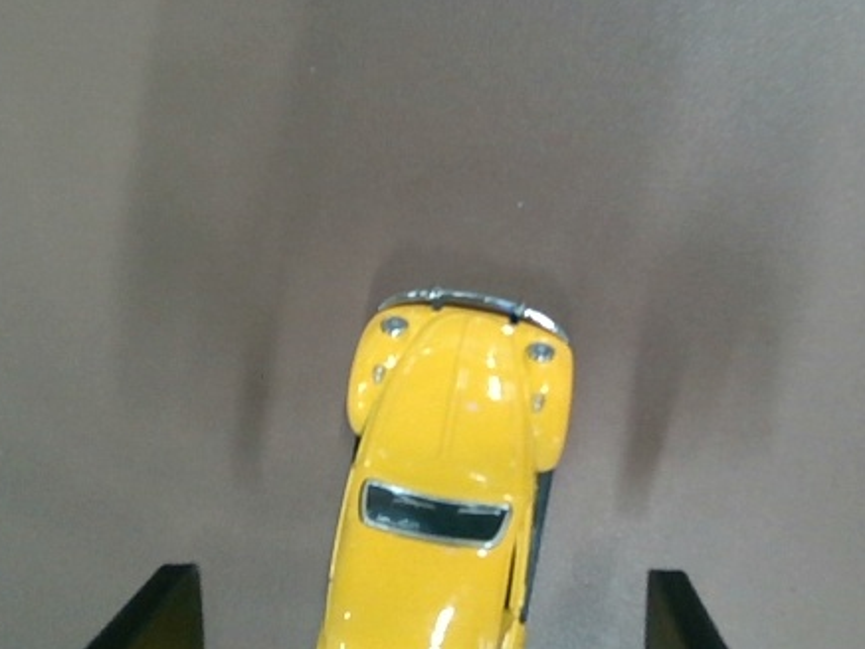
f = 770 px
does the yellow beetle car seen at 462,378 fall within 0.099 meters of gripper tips Yes
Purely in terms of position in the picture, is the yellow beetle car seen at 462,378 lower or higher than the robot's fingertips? Higher
